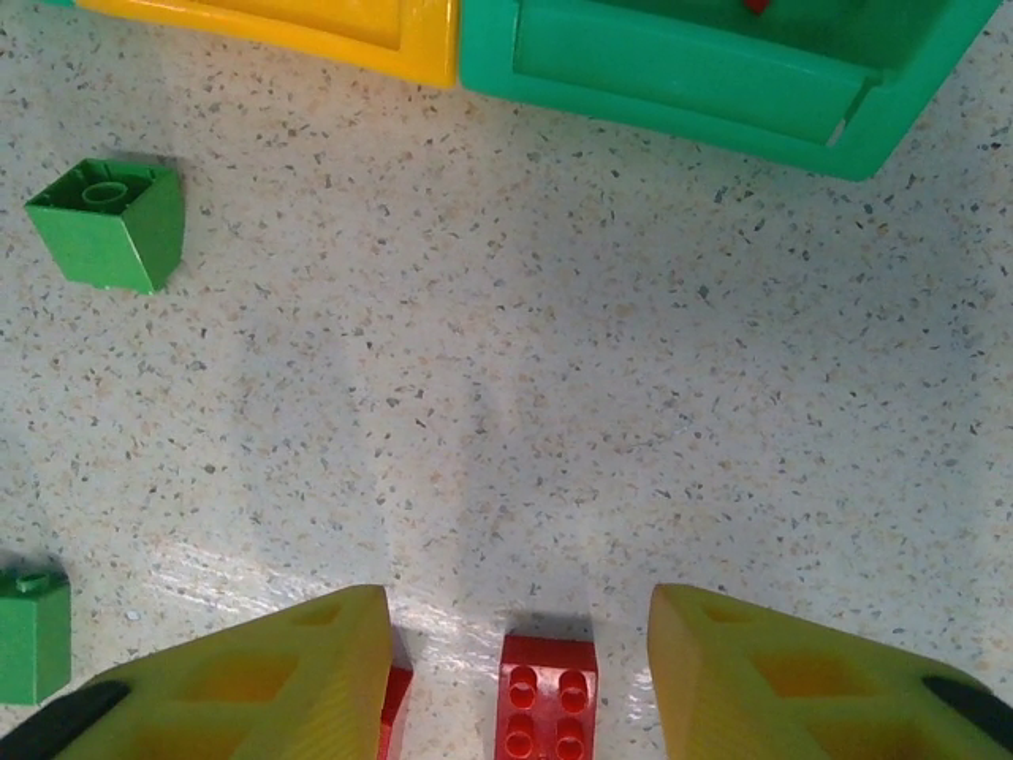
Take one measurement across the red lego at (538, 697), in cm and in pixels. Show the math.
Physical span ~ 3.1 cm
Edges: (497, 695), (595, 701)
Span in pixels = sqrt((595 - 497)**2 + (701 - 695)**2) = 98 px
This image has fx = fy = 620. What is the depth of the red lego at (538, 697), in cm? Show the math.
Depth = focal length * physical span / span in pixels = 620 * 3.1 / 98 = 19.6 cm
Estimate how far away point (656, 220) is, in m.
0.204
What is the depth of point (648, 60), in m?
0.164
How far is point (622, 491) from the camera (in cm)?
21.0
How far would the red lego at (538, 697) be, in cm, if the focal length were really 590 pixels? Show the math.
Depth = focal length * physical span / span in pixels = 590 * 3.1 / 98 = 18.7 cm
